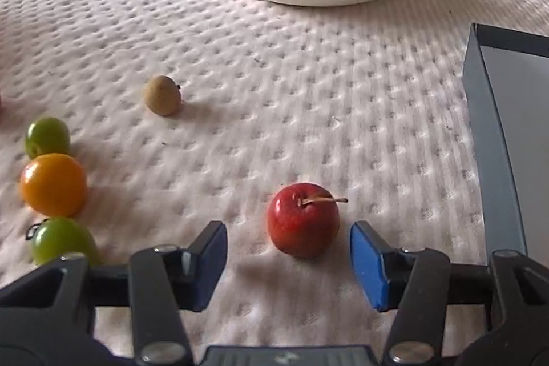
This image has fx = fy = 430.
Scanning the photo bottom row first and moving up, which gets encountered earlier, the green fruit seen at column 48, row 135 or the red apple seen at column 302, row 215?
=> the red apple
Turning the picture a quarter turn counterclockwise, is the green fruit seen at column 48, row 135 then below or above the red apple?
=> below
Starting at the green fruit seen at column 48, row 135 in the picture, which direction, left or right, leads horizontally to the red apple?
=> right
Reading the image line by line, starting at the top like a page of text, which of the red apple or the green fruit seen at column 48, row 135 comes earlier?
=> the green fruit
